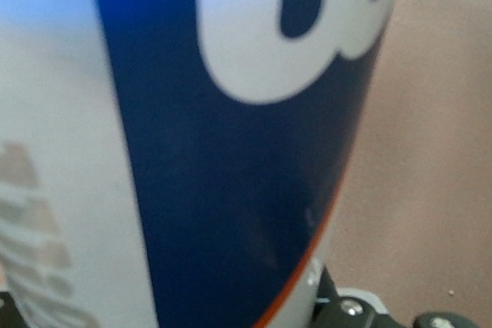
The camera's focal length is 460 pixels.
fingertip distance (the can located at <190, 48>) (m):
0.123
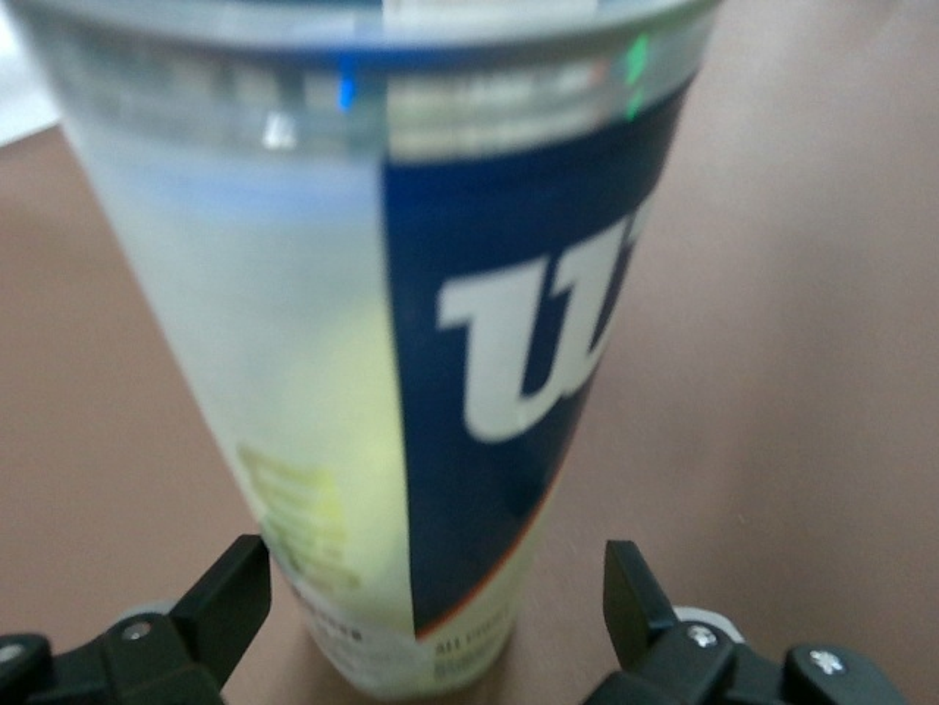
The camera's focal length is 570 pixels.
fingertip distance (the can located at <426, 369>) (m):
0.099
